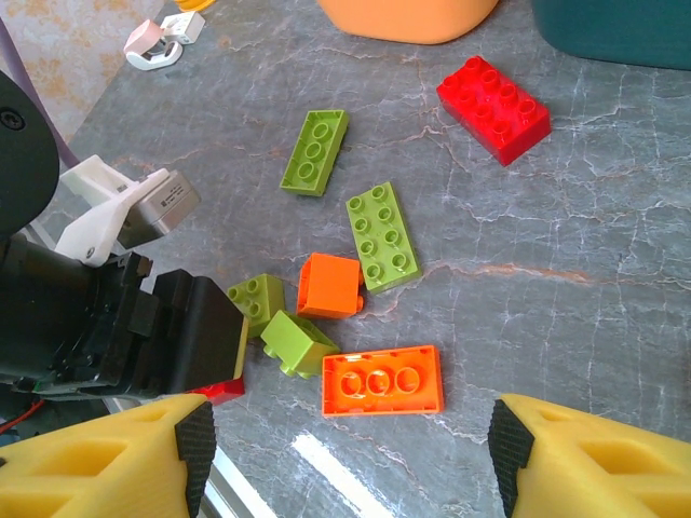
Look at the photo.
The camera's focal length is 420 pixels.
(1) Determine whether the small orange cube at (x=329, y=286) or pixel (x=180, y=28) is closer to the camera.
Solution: the small orange cube at (x=329, y=286)
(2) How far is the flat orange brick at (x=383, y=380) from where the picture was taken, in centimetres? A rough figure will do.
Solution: 22 cm
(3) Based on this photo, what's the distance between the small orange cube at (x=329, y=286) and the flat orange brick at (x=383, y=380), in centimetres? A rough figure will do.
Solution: 6 cm
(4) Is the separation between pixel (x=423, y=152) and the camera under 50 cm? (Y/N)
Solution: Y
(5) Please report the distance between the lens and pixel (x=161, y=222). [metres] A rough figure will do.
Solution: 0.23 m
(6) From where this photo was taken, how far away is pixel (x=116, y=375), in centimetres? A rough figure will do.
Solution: 17 cm
